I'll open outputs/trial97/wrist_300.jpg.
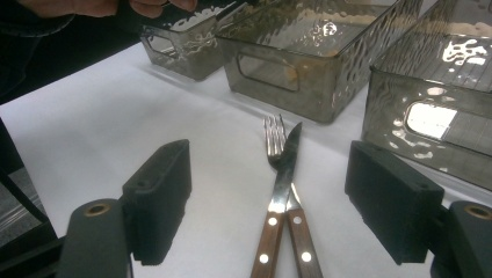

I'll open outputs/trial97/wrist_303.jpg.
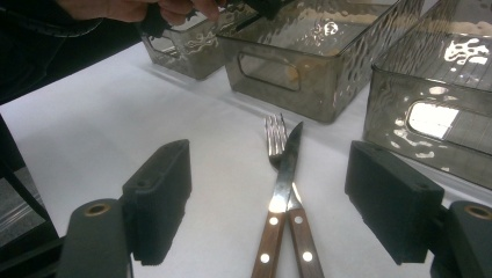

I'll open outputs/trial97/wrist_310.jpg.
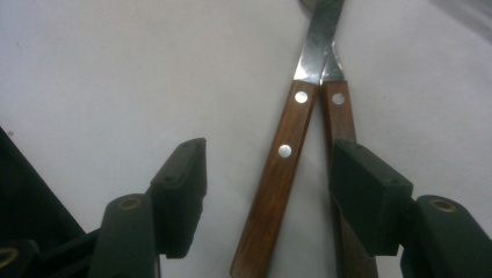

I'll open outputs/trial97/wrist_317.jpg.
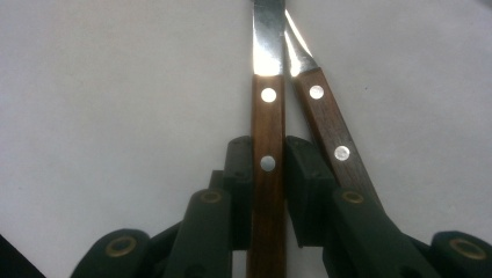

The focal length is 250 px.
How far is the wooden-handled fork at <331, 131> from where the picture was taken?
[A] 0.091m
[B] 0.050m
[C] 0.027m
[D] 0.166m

[A]

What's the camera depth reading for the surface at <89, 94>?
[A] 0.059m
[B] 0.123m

[B]

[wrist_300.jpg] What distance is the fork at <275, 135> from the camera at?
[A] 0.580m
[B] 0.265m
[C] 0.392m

[B]

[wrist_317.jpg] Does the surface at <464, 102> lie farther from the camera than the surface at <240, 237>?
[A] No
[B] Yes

[B]

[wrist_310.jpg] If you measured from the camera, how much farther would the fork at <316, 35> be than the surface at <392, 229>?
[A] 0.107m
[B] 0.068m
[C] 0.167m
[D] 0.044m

[B]

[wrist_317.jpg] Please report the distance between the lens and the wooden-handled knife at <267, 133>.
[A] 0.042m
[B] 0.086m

[B]

